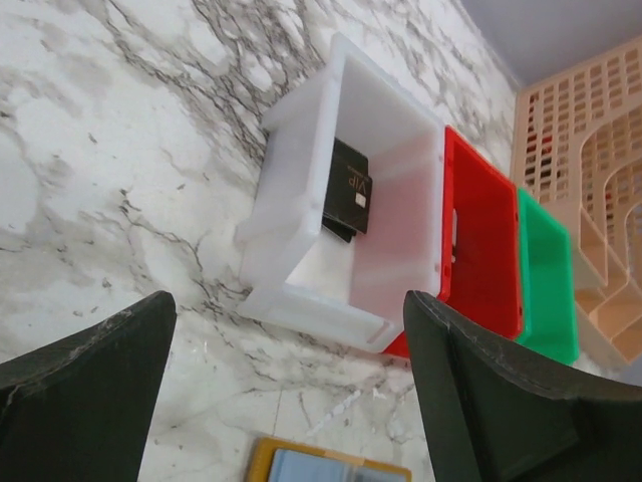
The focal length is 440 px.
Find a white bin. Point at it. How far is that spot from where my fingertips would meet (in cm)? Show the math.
Where the fingertips would meet: pixel (290, 301), depth ≈ 14.9 cm
White bin: pixel (362, 275), depth ≈ 34.4 cm
Forward = object depth − fingertip depth = 34.4 − 14.9 = 19.5 cm
Right of the fingertips ≈ 4.7 cm
Down from the fingertips ≈ 0.4 cm
Straight-line distance = √(forward² + right² + down²) = √(19.5² + 4.7² + 0.4²) = 20.1 cm
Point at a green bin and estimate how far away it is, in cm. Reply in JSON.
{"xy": [548, 335], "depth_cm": 45.3}
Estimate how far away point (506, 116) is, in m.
0.632
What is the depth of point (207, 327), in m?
0.264
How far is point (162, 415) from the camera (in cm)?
23.7
